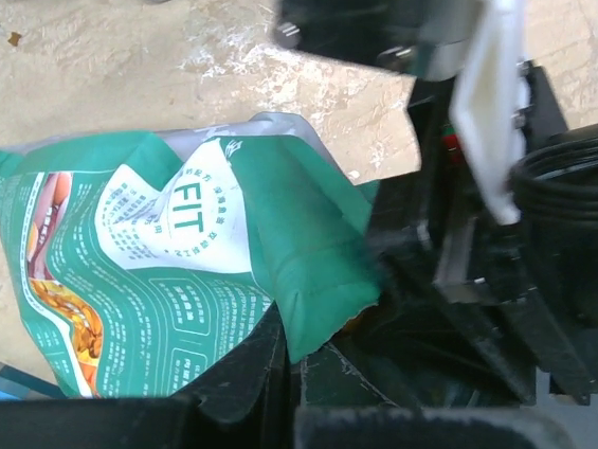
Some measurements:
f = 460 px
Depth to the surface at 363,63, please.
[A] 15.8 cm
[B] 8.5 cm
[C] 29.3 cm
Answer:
B
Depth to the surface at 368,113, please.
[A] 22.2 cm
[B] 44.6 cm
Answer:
B
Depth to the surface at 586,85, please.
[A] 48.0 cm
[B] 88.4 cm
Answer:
A
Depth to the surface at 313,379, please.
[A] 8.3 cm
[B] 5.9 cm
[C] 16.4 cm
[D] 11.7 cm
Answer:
A
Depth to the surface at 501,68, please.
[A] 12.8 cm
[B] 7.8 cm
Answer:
B
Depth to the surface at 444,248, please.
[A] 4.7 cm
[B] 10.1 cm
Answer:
B
